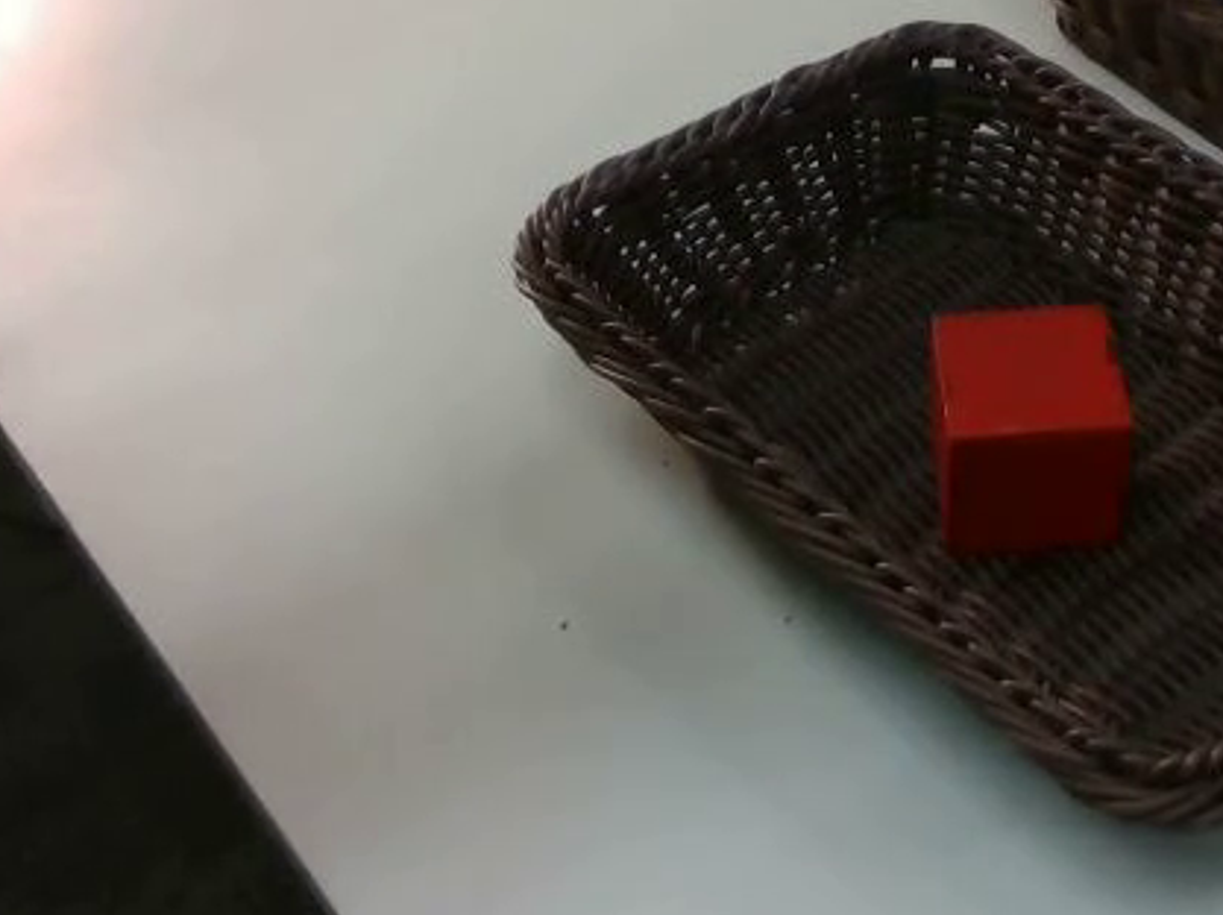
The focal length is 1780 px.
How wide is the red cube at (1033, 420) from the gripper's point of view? 5.2 cm
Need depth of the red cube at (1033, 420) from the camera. 47.9 cm
